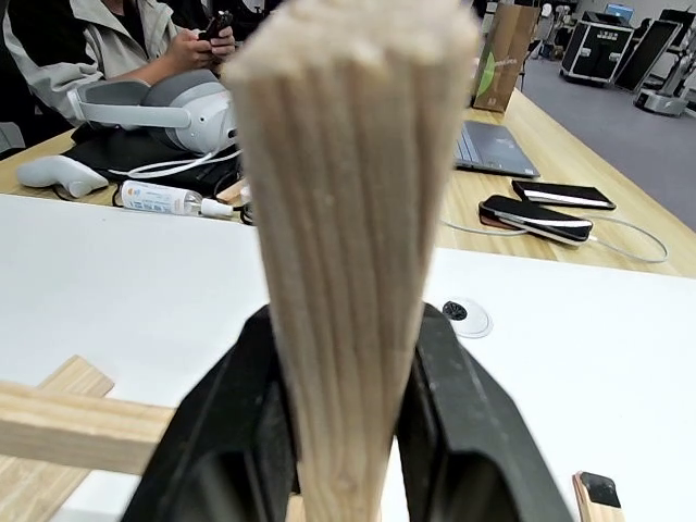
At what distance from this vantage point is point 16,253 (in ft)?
1.192

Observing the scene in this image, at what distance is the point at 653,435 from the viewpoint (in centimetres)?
27.1

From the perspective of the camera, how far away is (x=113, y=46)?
82.5cm

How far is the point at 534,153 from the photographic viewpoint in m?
0.789

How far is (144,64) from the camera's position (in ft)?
2.953

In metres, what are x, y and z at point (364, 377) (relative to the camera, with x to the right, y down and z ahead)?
(0.003, 0.018, 0.061)

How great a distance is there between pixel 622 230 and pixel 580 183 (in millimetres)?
177

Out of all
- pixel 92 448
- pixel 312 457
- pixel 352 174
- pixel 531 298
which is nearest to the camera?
pixel 352 174

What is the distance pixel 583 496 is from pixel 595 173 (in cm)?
74.4

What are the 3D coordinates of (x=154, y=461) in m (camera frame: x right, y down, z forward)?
(-0.030, 0.029, 0.052)

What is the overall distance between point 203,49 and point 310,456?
1.083 m

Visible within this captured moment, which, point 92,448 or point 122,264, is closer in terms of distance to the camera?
point 92,448

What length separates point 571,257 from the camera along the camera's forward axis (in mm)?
475

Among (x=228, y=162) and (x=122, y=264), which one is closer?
(x=122, y=264)

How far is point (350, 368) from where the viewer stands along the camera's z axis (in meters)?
0.060

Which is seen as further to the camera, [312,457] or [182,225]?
[182,225]

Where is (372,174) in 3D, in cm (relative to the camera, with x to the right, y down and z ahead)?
(0.3, -1.5, 4.6)

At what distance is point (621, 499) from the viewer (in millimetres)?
232

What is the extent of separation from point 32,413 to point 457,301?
34.8 centimetres

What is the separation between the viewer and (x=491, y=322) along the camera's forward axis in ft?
1.153

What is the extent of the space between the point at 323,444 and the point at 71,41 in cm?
111.3

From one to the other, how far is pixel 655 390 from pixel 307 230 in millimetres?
402

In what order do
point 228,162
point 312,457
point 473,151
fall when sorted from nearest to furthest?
1. point 312,457
2. point 228,162
3. point 473,151
